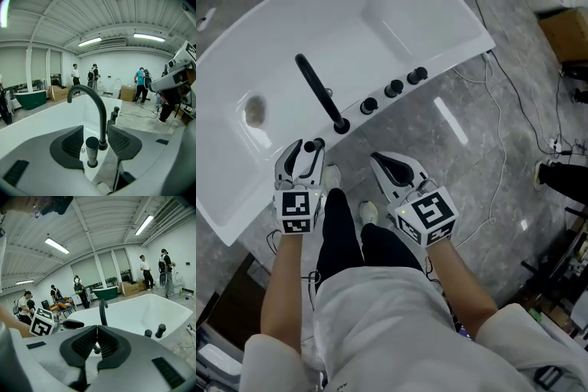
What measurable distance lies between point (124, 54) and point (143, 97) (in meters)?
2.363

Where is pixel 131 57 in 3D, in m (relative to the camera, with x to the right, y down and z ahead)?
(1.730, -2.106, 2.408)

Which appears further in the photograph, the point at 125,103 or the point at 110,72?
the point at 110,72

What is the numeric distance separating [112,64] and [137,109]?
2.581 meters

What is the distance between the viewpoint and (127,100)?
7.678 feet

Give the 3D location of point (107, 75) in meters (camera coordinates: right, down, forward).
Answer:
(0.567, -1.313, 3.183)

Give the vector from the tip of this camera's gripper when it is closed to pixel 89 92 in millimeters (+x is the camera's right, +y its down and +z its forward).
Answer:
(-32, -71, 68)

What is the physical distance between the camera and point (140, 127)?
0.957 m

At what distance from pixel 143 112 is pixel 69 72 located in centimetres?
400.7

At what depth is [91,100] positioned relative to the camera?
1.058 meters

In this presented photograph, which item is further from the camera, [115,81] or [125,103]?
[115,81]

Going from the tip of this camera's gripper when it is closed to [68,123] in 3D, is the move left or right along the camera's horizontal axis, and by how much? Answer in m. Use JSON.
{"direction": "left", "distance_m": 0.431}

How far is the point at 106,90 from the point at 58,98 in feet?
8.550

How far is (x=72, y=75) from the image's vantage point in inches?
102.01

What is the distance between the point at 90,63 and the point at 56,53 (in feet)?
6.895

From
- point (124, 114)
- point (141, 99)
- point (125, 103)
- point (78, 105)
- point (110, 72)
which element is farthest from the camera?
point (110, 72)

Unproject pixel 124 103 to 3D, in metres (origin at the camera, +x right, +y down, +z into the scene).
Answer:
(1.011, 0.214, 2.126)

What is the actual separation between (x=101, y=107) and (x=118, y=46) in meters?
3.218

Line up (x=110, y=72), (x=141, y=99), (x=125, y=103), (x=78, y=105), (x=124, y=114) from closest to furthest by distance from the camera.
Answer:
(x=78, y=105) < (x=124, y=114) < (x=125, y=103) < (x=141, y=99) < (x=110, y=72)

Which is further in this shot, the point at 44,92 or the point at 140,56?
the point at 140,56

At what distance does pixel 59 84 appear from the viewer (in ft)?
9.297

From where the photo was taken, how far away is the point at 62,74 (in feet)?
8.998

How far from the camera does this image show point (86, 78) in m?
3.780

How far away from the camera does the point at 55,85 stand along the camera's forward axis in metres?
2.024

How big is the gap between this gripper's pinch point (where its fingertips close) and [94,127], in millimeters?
963

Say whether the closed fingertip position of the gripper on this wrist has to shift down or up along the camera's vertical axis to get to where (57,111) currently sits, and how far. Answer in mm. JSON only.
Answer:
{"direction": "down", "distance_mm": 106}

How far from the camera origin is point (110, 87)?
3326 mm
